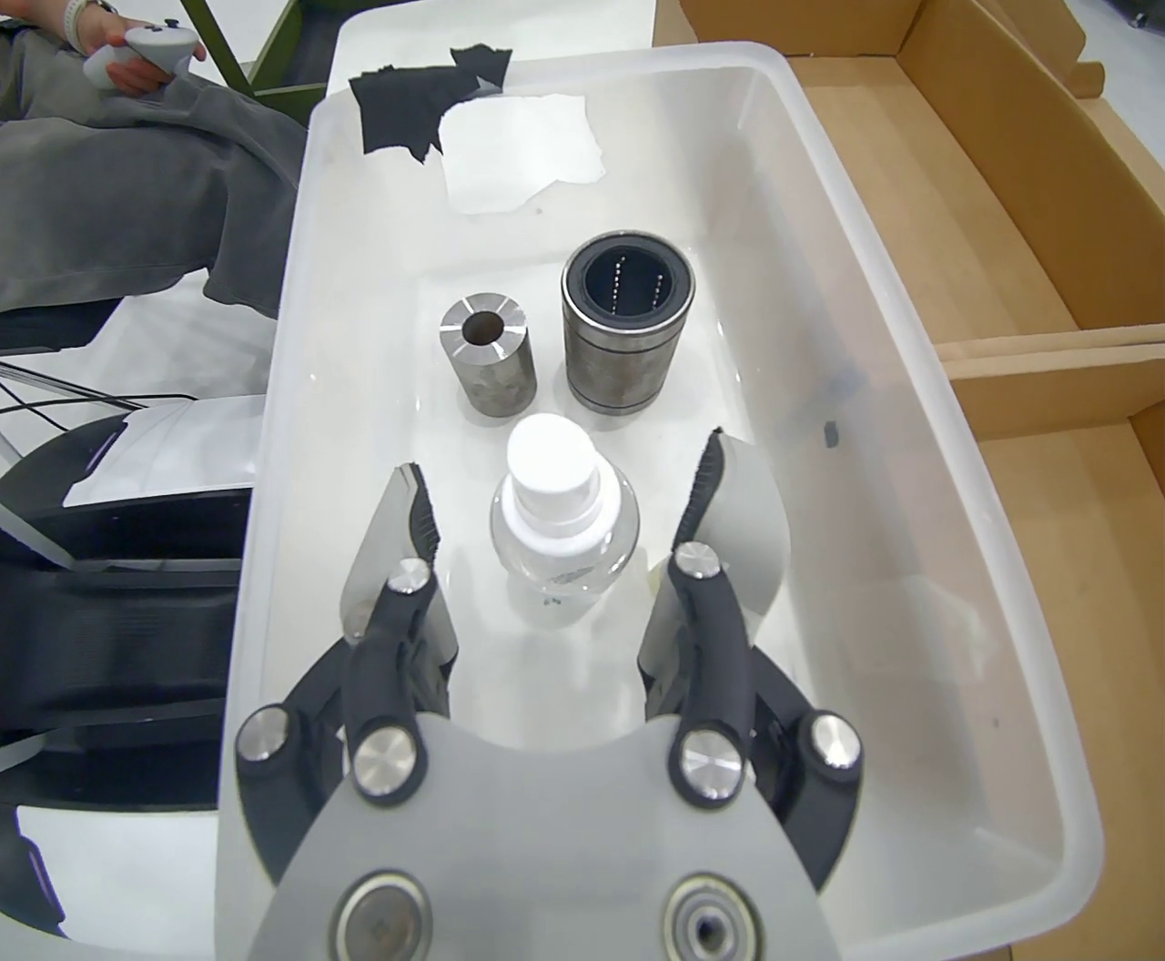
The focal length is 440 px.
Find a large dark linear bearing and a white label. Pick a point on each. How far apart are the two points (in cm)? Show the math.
Large dark linear bearing: pixel (627, 327), depth ~ 15.8 cm
White label: pixel (523, 155), depth ~ 20.0 cm
Difference in the image plane ~ 10.5 cm
Depth difference = 20.0 - 15.8 = 4.2 cm
Total distance = sqrt(difference in the image plane**2 + depth difference**2) = sqrt(10.5**2 + 4.2**2) = 11.3 cm
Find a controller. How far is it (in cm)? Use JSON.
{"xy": [146, 49], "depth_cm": 38.0}
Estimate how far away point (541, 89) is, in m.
0.175
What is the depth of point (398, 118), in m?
0.180
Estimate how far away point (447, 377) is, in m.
0.238
